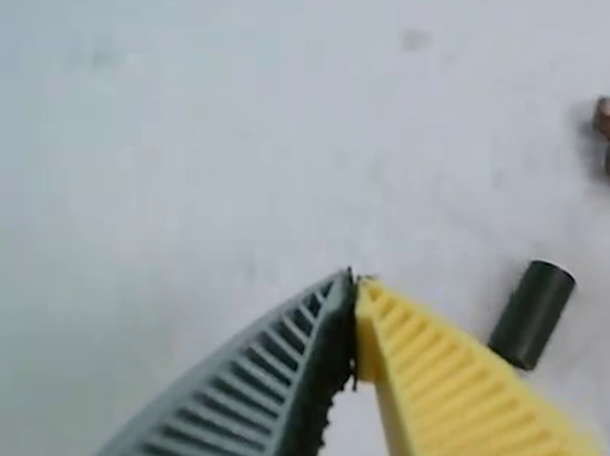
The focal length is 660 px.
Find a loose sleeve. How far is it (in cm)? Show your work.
Position in the image: (531, 313)
Edge pixels: (508, 302), (555, 325)
Size in pixels = sqrt((555 - 508)**2 + (325 - 302)**2) = 52 px
Physical size ~ 1.7 cm
Distance = focal length * physical size / size in pixels = 660 * 1.7 / 52 = 21.6 cm
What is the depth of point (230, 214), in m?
0.269
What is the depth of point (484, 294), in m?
0.241
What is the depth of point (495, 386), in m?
0.097
